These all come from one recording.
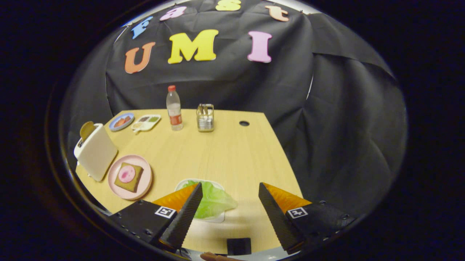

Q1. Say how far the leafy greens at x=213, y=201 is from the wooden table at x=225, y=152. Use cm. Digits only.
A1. 21.3

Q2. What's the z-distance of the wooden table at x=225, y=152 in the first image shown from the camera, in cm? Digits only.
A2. 41.3

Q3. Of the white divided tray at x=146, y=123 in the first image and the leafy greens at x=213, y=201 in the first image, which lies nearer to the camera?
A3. leafy greens

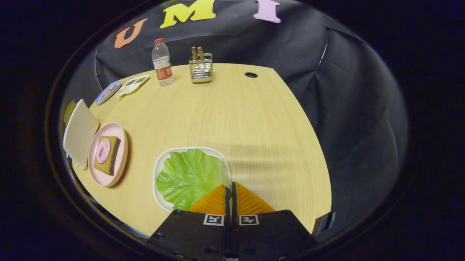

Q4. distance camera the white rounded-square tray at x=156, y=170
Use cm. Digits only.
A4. 16.8

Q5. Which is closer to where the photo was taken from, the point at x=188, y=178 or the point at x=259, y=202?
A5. point at x=259, y=202

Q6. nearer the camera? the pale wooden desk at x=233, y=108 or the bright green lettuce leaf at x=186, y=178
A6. bright green lettuce leaf

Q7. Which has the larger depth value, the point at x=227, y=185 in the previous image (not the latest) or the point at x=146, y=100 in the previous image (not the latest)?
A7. point at x=146, y=100 in the previous image (not the latest)

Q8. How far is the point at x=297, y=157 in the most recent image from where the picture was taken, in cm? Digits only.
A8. 21.2

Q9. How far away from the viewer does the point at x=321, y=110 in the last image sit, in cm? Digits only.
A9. 60.4

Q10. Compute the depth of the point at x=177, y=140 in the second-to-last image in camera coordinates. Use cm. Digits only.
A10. 44.6

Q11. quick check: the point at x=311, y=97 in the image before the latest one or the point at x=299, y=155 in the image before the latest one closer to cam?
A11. point at x=311, y=97 in the image before the latest one

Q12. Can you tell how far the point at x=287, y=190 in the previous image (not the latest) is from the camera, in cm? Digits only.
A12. 27.5

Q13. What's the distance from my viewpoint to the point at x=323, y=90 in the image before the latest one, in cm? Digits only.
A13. 56.5

